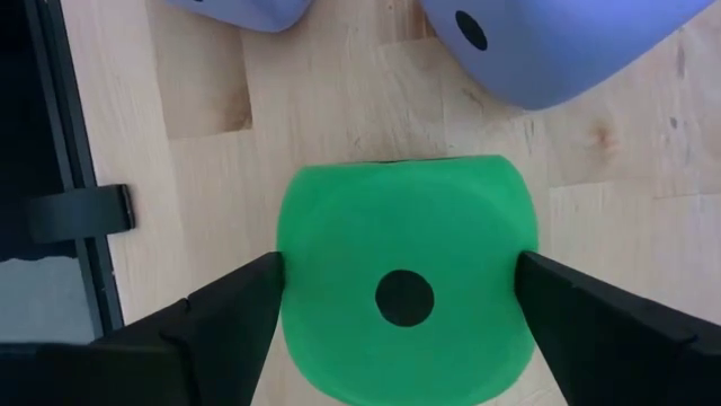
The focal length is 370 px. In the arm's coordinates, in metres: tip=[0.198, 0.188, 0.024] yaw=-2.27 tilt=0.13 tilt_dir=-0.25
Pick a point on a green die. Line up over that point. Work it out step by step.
Green die: pixel (406, 276)
Where the gripper would land: (398, 269)
Gap right in the image ≈ 0.001 m
Gap up in the image ≈ 0.000 m
Image right, in the arm's axes = (cos(yaw), sin(yaw)) = (cos(-2.27), sin(-2.27)) = (-0.644, -0.765)
Image up, in the arm's axes = (-sin(yaw), cos(yaw)) = (0.765, -0.644)
Move = gap right * image right + gap up * image up = 0.001 * (-0.644, -0.765) + 0.000 * (0.765, -0.644) = (-0.001, -0.001) m
Target = tip + move = (0.198, 0.188) + (-0.001, -0.001) = (0.197, 0.187) m
Distance to move = sqrt((-0.001)^2 + (-0.001)^2) = 0.001 m
Lined up before moving (within 0.02 m)? 0.001 < 0.02, so yes
